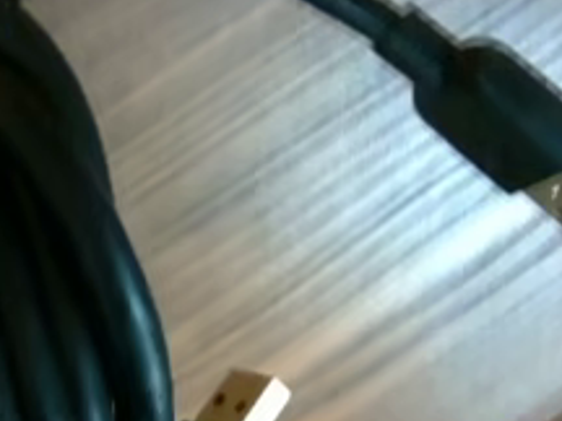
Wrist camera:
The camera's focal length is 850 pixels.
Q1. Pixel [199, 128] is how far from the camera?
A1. 0.261 m

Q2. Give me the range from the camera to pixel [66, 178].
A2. 0.082 m

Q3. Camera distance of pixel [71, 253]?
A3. 0.080 m

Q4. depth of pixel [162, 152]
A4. 0.258 m

